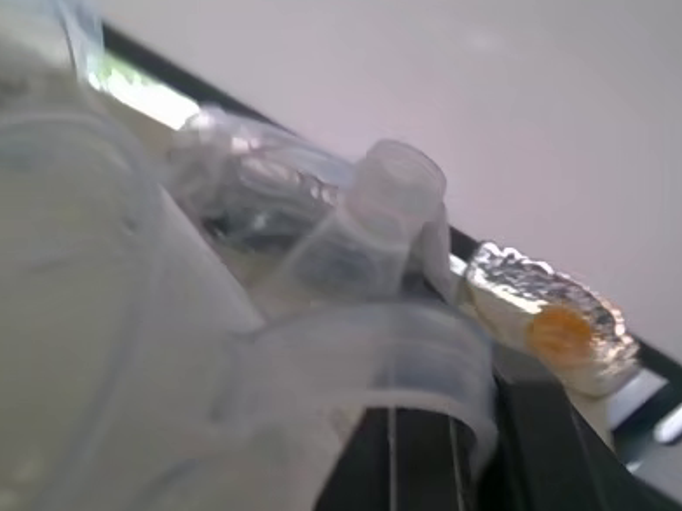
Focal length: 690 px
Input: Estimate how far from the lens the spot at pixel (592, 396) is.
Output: Approx. 55.9 centimeters
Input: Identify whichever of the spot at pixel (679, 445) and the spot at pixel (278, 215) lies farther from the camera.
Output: The spot at pixel (679, 445)
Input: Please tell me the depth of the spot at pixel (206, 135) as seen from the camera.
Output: Approx. 56.9 centimeters
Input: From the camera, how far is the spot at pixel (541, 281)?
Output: Approx. 60.0 centimeters
